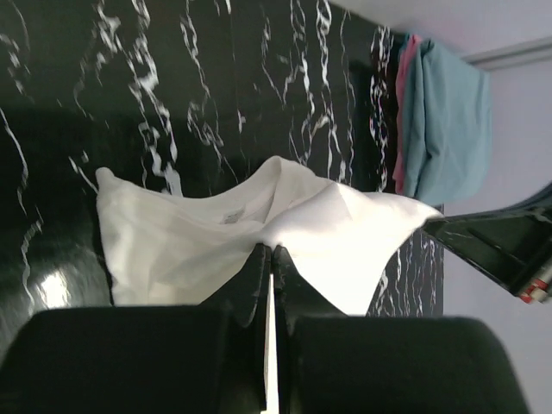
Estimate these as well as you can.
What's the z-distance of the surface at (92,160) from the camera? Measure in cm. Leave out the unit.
20.4
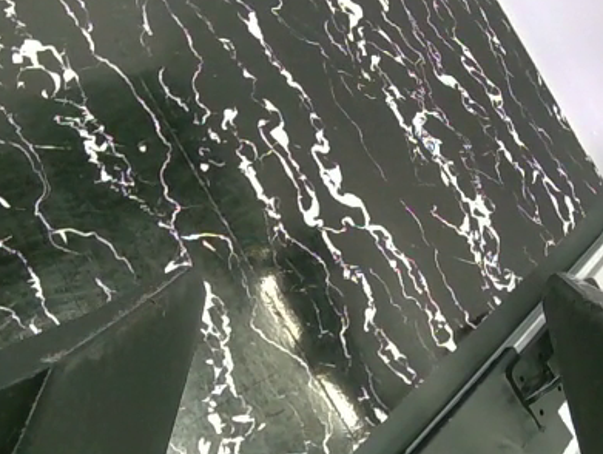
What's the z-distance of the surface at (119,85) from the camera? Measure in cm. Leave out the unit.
48.0
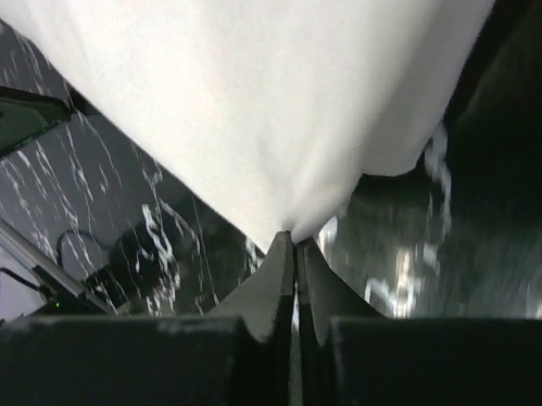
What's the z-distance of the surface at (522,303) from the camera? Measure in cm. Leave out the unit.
13.2
